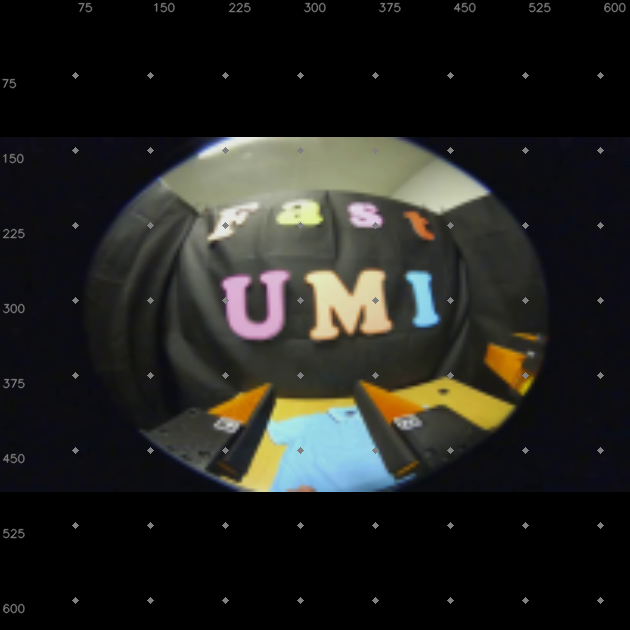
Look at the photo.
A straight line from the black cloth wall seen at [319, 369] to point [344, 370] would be 99 mm long.
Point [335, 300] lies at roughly 594 mm from the camera.
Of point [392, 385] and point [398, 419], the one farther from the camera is point [392, 385].
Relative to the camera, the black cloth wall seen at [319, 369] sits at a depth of 591 mm.
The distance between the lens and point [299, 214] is 657 mm.
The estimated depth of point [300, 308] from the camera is 599 mm.
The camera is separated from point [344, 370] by 588 mm.
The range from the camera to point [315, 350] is 590 mm.
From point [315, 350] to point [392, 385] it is 399 mm.
